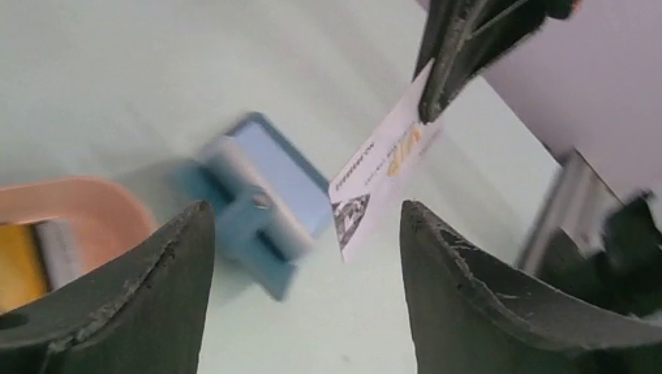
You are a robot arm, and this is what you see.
- How far off is the point at 477,206 from whoever took this picture? [millimetres] A rough figure will do. Just the number.
= 607
- Find the depth of the point at 343,133. [millimetres] A rough figure will do. Just the number.
= 531
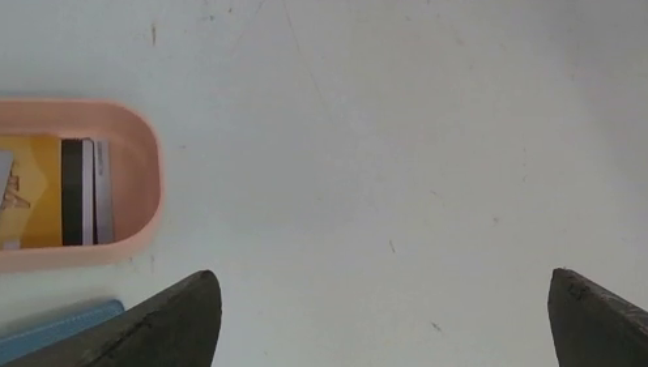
- How far off is the point at 235,289 from whoever took this picture? [millimetres] A rough figure will do. Just the number.
= 395
- Find the depth of the point at 476,94. [millimetres] A rough figure will do. Just the number.
= 527
